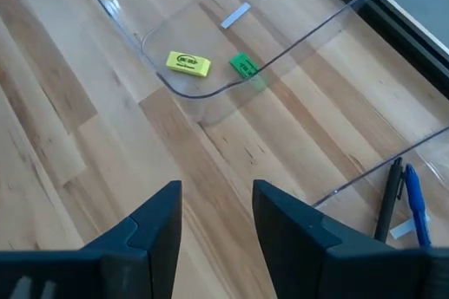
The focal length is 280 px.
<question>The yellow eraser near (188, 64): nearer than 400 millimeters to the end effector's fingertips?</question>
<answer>Yes</answer>
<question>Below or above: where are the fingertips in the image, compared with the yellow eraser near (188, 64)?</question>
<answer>Below</answer>
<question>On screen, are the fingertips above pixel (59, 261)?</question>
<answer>Yes</answer>
